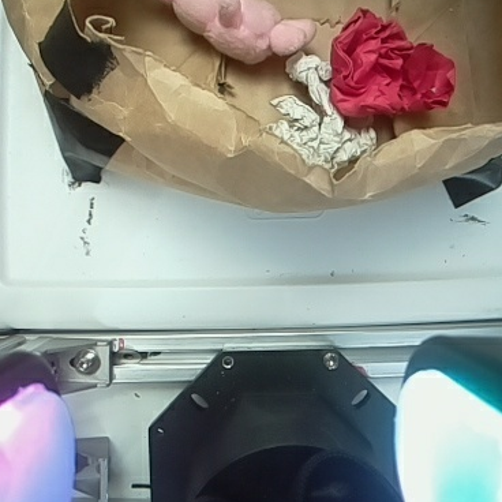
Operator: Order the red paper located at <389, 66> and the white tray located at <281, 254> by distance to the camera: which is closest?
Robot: The red paper.
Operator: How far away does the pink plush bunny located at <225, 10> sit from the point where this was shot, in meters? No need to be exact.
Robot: 0.24 meters.
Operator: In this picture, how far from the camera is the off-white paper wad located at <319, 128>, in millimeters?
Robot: 237 millimeters.
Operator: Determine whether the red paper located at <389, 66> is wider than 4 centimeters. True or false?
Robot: True.
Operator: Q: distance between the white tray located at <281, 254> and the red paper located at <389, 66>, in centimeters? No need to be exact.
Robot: 12 centimeters.
